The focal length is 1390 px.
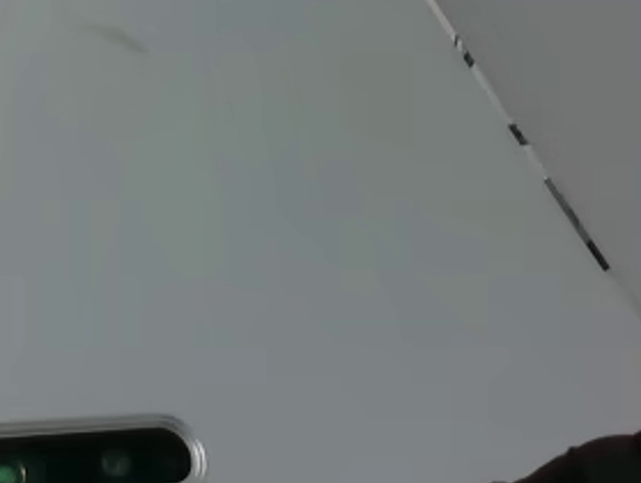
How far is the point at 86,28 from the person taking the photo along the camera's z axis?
762mm

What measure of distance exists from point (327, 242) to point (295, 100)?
8.3cm

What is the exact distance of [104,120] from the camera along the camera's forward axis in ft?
2.496

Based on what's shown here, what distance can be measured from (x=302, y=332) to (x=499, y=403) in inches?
4.76

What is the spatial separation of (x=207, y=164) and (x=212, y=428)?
14.5cm

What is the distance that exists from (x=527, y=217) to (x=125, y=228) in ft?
0.769

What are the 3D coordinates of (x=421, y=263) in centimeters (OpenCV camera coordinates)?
(5.7, 1.2, 80.1)

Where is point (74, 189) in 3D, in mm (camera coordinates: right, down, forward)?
(-134, -28, 753)

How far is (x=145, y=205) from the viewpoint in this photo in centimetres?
76.3

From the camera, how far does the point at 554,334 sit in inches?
32.19

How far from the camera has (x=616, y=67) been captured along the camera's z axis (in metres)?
0.702

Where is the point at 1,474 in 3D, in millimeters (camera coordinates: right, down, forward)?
(-75, 54, 324)

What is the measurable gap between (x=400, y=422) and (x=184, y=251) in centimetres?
15.4

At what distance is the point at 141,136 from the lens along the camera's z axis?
765 millimetres

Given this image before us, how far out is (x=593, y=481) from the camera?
0.603ft

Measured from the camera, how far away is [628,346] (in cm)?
82.8

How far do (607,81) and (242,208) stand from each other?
20.7 centimetres

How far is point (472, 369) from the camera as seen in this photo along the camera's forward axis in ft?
2.636
